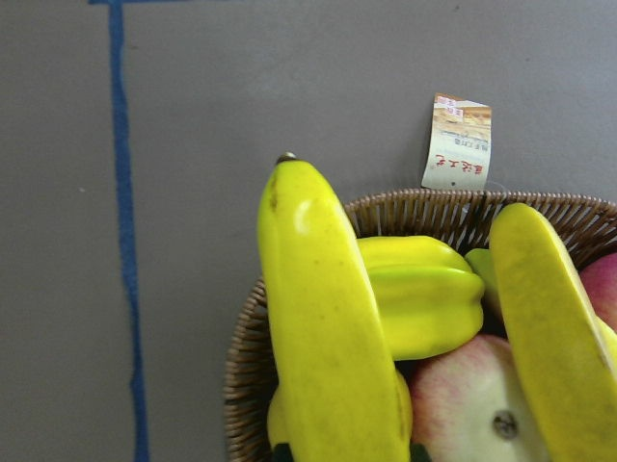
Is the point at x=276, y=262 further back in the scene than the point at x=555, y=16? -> no
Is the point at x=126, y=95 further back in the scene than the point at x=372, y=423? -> yes
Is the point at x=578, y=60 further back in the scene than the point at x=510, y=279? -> yes
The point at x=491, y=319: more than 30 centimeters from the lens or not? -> no
